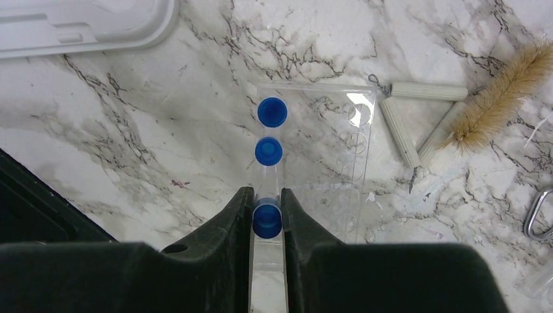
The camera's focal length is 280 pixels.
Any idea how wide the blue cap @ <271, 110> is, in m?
The blue cap @ <271, 110>: about 0.013 metres.
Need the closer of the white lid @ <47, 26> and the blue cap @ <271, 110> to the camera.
I'd say the blue cap.
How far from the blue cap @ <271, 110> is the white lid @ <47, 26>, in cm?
Roughly 17.4 centimetres in a straight line.
